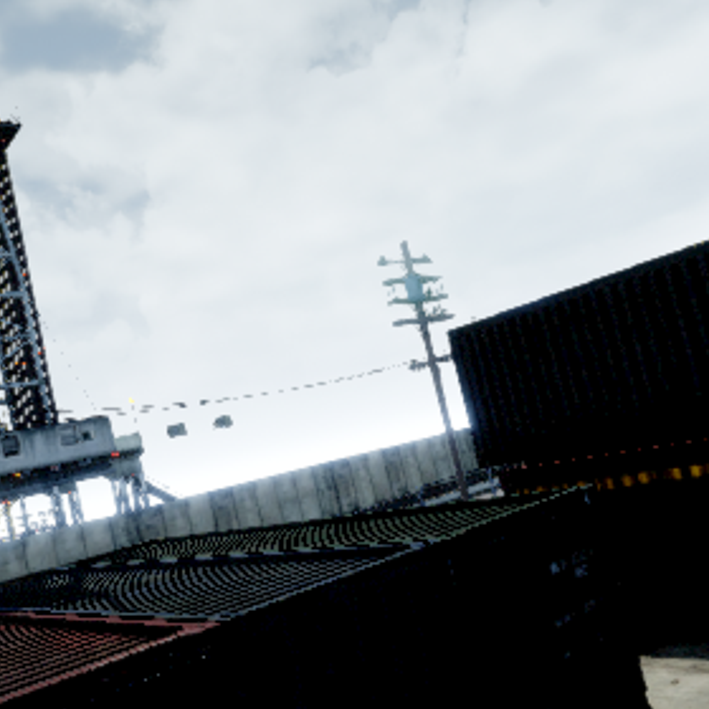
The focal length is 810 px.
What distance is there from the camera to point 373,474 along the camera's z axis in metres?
44.0

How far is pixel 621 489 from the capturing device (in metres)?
13.3

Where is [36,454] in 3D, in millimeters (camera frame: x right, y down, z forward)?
(-14494, 4842, 36708)

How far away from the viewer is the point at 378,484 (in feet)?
145

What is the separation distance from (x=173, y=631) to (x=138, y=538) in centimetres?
2997

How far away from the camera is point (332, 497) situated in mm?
42012

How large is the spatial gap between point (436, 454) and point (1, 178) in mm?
28752

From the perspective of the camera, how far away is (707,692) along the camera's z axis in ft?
34.2

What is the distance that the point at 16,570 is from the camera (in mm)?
31738

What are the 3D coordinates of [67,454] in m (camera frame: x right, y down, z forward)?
(-13.42, 4.96, 37.59)

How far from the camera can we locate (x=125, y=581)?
12.3 meters

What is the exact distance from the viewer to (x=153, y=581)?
11380mm

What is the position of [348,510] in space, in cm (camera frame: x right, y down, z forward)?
(-37, 851, 4241)

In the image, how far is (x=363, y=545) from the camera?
363 inches
